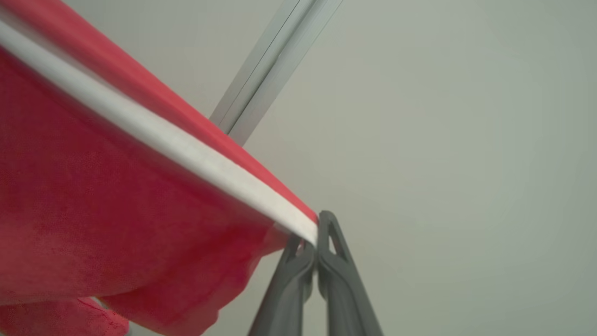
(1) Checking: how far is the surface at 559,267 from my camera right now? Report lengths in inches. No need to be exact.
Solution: Approx. 16 inches.
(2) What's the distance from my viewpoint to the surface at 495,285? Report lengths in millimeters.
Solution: Approx. 414 millimeters.
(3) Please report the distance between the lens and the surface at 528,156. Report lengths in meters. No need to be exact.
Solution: Approx. 0.39 meters.
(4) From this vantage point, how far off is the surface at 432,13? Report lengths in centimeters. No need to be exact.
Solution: Approx. 39 centimeters.
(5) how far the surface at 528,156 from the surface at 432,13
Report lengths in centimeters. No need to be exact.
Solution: Approx. 26 centimeters.
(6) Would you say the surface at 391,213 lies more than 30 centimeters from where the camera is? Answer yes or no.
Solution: Yes.
